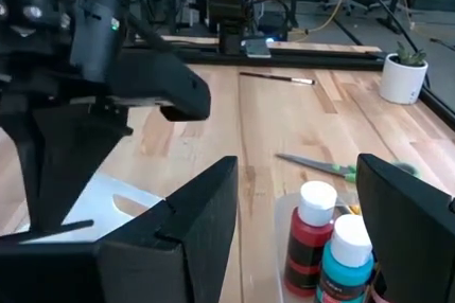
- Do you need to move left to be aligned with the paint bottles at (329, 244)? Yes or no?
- no
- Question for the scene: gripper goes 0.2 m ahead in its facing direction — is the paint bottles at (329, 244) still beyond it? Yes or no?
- no
